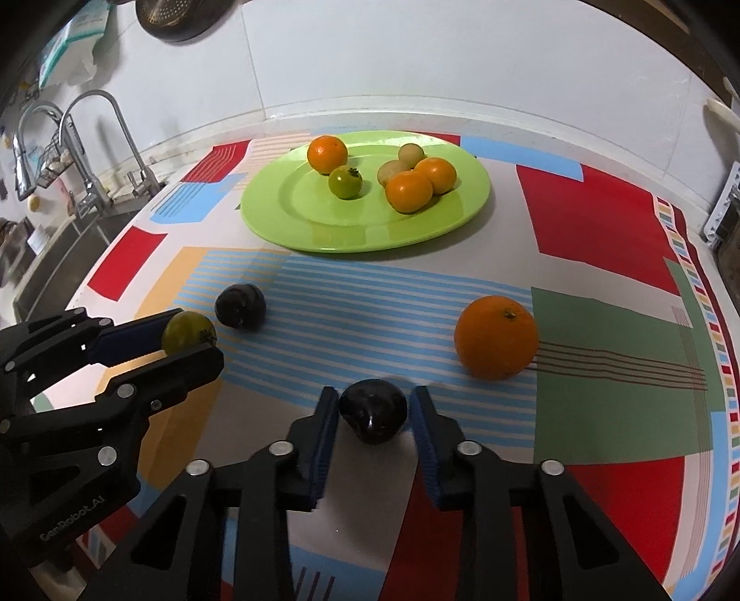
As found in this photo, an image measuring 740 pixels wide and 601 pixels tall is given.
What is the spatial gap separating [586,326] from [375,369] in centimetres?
13.6

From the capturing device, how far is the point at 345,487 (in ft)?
0.36

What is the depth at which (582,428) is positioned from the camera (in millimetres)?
111

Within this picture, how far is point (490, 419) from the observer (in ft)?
0.40

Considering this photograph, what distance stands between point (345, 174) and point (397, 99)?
174mm

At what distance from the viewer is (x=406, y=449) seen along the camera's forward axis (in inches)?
4.64

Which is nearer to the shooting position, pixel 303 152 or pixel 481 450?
pixel 481 450

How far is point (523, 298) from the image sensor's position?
16.0 centimetres

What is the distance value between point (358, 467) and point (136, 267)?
286 mm

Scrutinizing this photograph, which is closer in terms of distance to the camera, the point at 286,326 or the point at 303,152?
the point at 286,326

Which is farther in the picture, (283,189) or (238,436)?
(283,189)

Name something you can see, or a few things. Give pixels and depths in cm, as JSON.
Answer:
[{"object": "dark plum", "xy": [374, 411], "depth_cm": 10.7}]

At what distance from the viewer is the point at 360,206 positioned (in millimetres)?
216

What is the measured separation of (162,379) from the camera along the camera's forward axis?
84 millimetres

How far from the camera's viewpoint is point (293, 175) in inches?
9.93

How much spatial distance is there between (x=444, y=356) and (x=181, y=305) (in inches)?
7.32

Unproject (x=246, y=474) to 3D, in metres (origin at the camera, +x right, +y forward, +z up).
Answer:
(-0.034, 0.062, -0.042)

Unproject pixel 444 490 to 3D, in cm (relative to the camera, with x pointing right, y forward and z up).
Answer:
(1.9, 6.5, -4.7)
